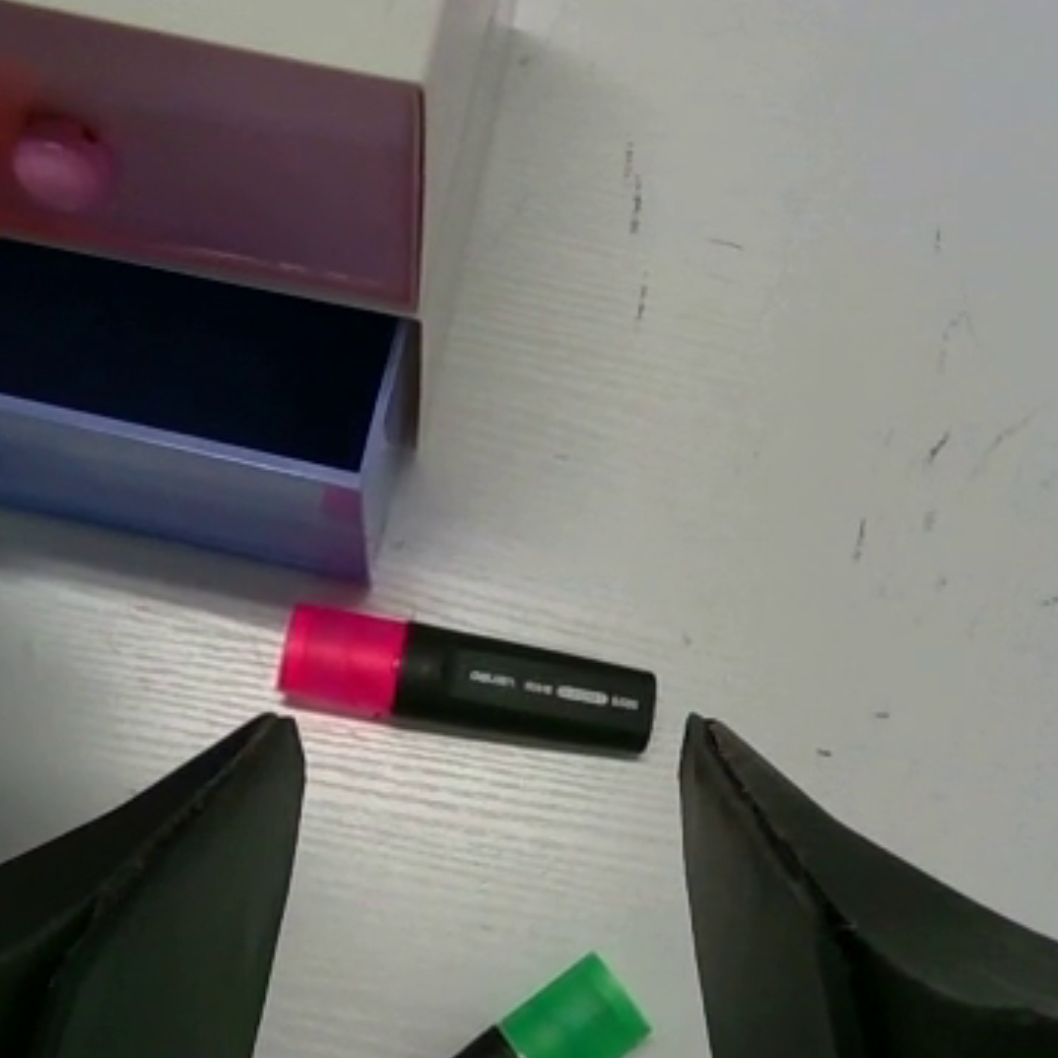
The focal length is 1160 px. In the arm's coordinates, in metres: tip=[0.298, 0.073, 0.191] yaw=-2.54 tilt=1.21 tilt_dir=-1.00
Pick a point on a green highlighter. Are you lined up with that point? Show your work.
Green highlighter: at (574, 1029)
Going straight down, the gripper lands at: (454, 884)
Offset right in the image ~ 0.032 m
Offset up in the image ~ -0.038 m
Image right, in the arm's axes = (cos(yaw), sin(yaw)) = (cos(-2.54), sin(-2.54)) = (-0.824, -0.566)
Image up, in the arm's axes = (-sin(yaw), cos(yaw)) = (0.566, -0.824)
Move = offset right * image right + offset up * image up = 0.032 * (-0.824, -0.566) + (-0.038) * (0.566, -0.824) = (-0.048, 0.013) m
Goal = tip + move = (0.298, 0.073) + (-0.048, 0.013) = (0.250, 0.086) m
Distance to move = sqrt((-0.048)**2 + 0.013**2) = 0.050 m
Lined up (within 0.02 m)? 0.050 >= 0.02, so no
